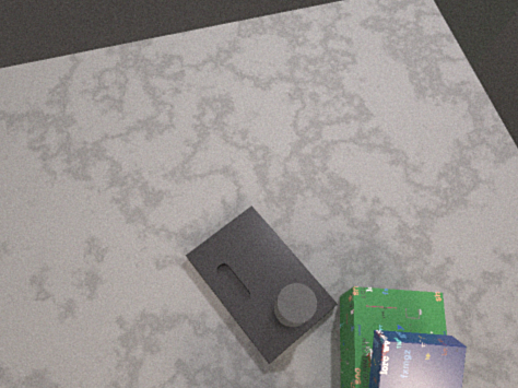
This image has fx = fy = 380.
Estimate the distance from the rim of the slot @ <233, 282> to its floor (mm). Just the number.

9

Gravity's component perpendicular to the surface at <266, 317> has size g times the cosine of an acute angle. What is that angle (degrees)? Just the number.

0

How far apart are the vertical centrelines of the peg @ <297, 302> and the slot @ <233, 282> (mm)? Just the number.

57

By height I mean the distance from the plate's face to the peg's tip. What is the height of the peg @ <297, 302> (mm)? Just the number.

39

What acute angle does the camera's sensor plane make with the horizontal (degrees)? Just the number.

24

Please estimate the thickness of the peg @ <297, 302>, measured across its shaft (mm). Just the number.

31

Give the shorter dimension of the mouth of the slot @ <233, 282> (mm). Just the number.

12

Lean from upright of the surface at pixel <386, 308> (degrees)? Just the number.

90

